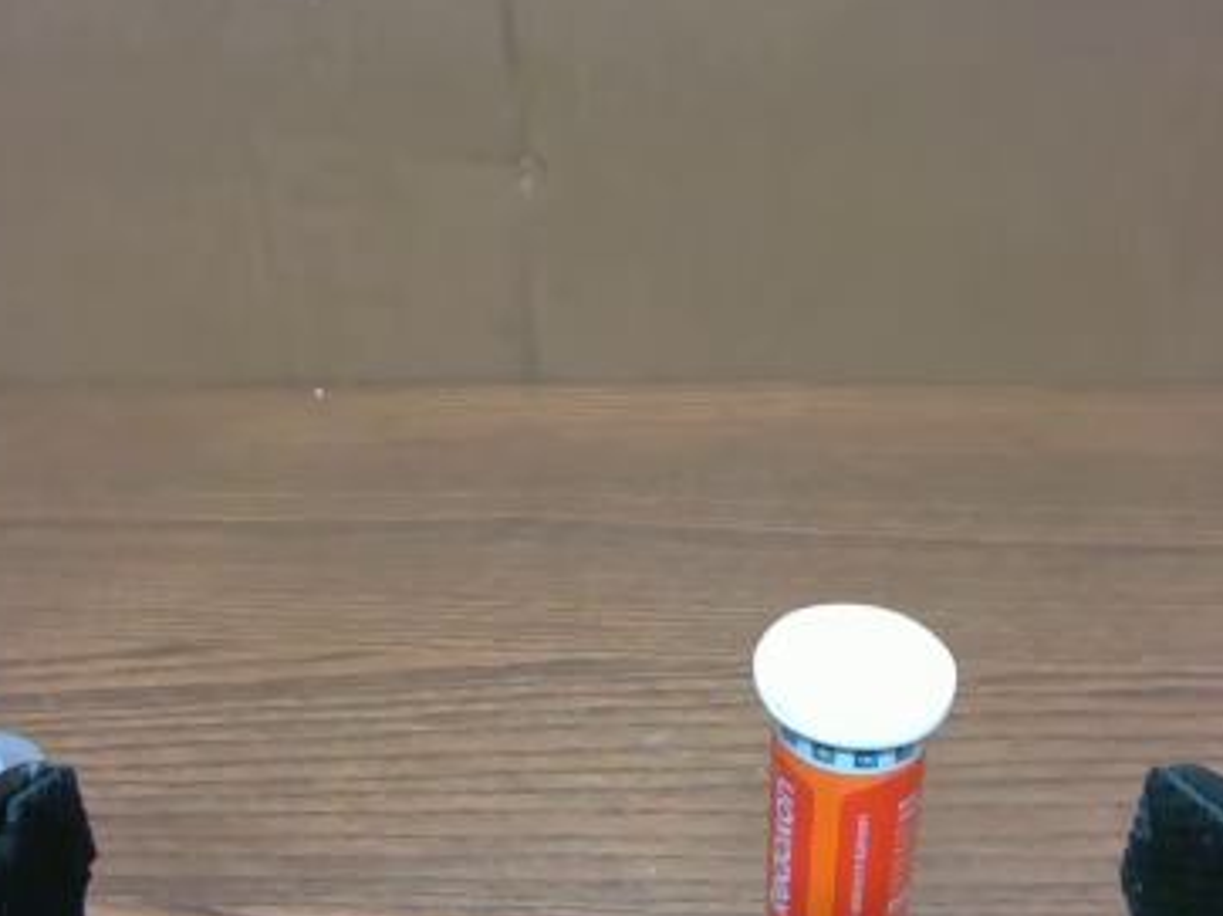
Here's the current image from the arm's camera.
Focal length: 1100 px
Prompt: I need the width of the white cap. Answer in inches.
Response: 1.4

